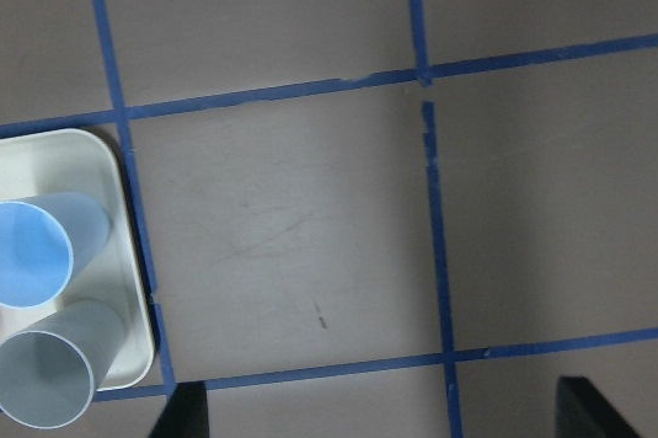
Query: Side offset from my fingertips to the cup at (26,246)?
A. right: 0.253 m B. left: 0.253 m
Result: B. left: 0.253 m
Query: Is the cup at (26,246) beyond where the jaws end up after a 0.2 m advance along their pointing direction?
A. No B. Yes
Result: B. Yes
